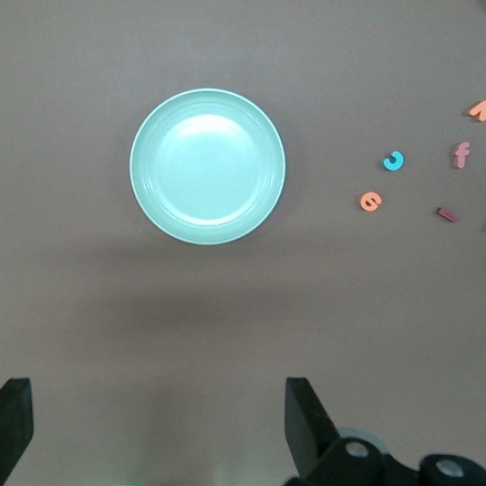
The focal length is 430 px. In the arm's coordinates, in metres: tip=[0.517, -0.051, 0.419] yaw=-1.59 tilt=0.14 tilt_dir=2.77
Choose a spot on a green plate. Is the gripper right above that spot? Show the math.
Green plate: pixel (207, 158)
Going straight down, the gripper lands at: (194, 202)
Offset right in the image ≈ 0.018 m
Offset up in the image ≈ 0.057 m
Image right, in the arm's axes = (cos(yaw), sin(yaw)) = (cos(-1.59), sin(-1.59)) = (-0.019, -1.000)
Image up, in the arm's axes = (-sin(yaw), cos(yaw)) = (1.000, -0.019)
Move = offset right * image right + offset up * image up = 0.018 * (-0.019, -1.000) + 0.057 * (1.000, -0.019) = (0.057, -0.019) m
New position = tip + move = (0.517, -0.051) + (0.057, -0.019) = (0.574, -0.070) m
Distance to move = sqrt(0.057^2 + (-0.019)^2) = 0.060 m
Lined up (within 0.02 m)? 0.060 >= 0.02, so no
